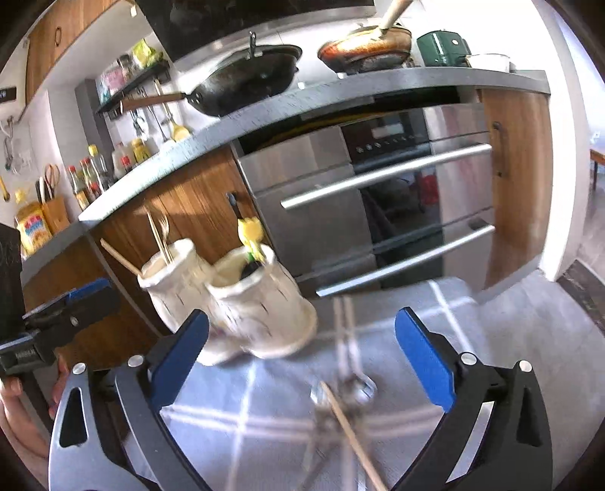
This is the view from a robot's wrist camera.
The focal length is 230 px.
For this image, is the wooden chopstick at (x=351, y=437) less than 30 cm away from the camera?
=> Yes
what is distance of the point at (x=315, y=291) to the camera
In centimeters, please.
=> 54.8 cm.
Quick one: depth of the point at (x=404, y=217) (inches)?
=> Roughly 19.1 in.
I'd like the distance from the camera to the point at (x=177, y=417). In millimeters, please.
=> 210 mm or so.
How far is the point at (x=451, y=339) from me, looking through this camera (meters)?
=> The point at (x=451, y=339) sits about 0.193 m away.
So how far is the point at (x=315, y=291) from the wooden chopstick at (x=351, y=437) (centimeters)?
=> Just about 40.3 cm.
